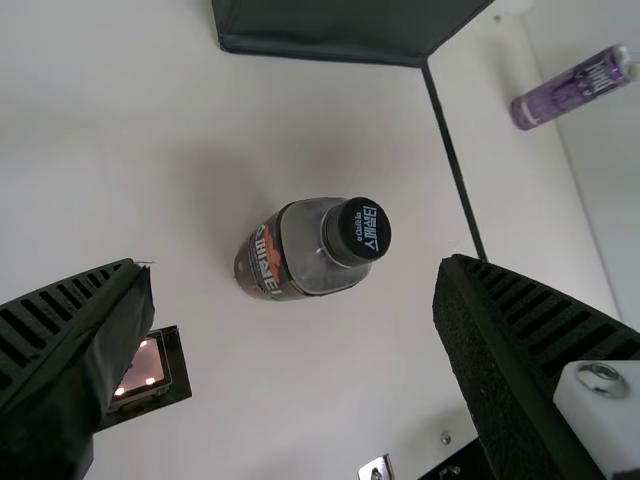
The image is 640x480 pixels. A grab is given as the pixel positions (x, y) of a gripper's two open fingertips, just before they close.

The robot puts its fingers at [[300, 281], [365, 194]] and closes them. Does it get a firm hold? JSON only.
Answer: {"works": true}

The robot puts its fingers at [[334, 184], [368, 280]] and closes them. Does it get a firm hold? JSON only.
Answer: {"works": true}

